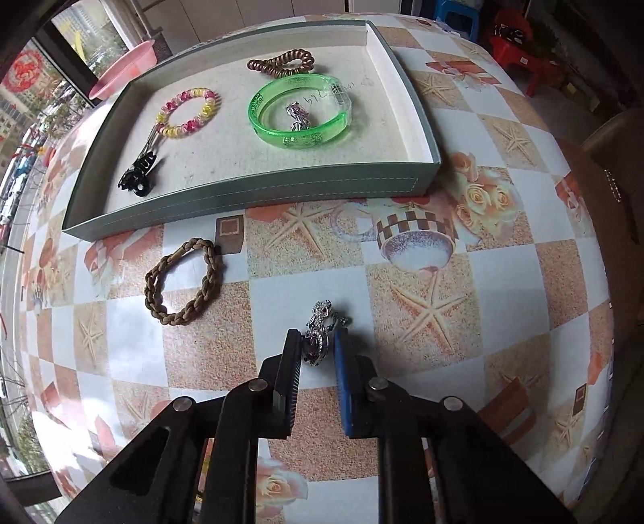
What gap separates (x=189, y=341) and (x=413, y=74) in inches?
11.48

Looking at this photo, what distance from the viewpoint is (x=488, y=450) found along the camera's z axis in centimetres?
4.4

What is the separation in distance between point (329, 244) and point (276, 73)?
0.525 ft

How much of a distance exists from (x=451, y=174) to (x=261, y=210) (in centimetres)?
13.0

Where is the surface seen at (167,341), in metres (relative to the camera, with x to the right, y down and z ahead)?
(-0.096, 0.043, 0.136)

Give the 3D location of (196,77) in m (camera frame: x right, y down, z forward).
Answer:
(-0.135, -0.223, 0.188)

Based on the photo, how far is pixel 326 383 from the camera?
124 mm

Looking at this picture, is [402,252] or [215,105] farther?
[215,105]

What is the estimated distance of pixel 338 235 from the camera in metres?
0.140

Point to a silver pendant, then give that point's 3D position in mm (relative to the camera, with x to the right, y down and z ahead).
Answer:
(319, 334), at (2, 29, 120)

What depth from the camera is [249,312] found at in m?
0.135

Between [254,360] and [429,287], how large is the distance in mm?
106

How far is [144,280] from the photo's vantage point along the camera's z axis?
146 millimetres

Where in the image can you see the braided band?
(183, 282)

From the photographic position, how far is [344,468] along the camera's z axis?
0.111m

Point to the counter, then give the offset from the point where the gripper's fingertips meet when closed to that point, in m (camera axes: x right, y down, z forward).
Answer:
(503,282), offset (0.118, -0.032, -0.006)

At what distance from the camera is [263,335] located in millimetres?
132

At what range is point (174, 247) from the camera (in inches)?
5.84

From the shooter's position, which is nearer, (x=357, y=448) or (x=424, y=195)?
(x=357, y=448)

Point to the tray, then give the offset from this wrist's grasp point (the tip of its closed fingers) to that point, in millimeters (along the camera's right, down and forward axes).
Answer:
(250, 189), offset (-36, -82, -5)
